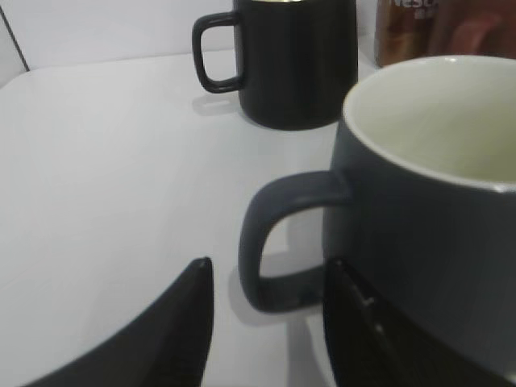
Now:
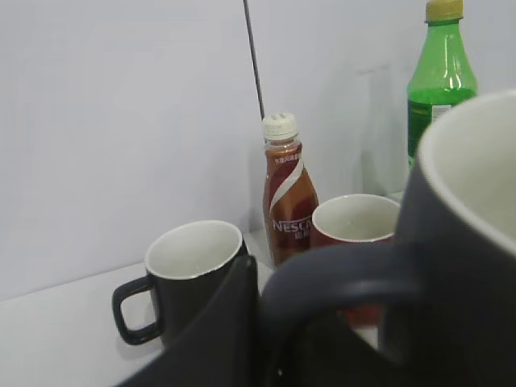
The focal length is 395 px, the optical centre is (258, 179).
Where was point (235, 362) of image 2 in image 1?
on the gripper
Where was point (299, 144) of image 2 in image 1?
out of view
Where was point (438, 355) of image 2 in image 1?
on the gripper
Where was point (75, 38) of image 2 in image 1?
out of view
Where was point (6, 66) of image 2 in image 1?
out of view
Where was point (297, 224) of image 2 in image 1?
out of view
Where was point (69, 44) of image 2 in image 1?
out of view
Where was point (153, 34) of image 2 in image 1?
out of view
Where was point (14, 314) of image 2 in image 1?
[97, 73]
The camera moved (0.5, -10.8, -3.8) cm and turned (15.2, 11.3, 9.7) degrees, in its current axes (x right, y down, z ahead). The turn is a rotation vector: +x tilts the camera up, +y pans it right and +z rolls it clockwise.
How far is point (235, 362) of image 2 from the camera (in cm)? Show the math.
Same point in image 1: it moves with the camera, so can't triangulate
Estimated depth ~ 6.7 cm
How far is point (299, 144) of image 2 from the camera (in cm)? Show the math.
Same point in image 1: out of view, so can't triangulate
Estimated depth ~ 37.1 cm
